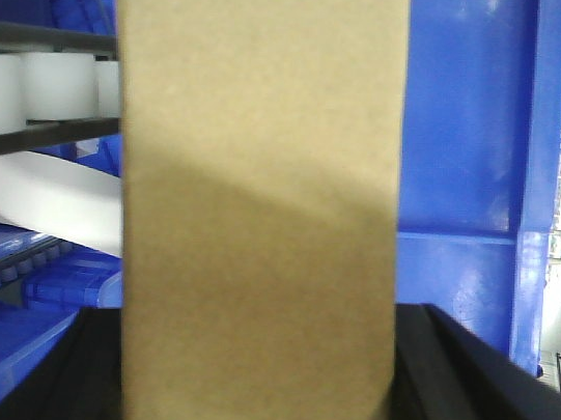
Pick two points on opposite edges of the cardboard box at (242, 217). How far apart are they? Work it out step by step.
Real size ≈ 4.7 cm
Endpoints: (123, 217), (396, 217)
Size in pixels = 396 − 123 = 273 px
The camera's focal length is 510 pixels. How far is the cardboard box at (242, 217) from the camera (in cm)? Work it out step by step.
Distance = focal length × real size / size in pixels = 510 × 4.7 / 273 = 8.8 cm
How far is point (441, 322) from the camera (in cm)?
9.5
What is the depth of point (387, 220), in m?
0.09
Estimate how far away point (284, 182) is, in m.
0.09
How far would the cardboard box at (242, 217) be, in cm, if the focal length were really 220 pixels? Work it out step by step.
Distance = focal length × real size / size in pixels = 220 × 4.7 / 273 = 3.8 cm
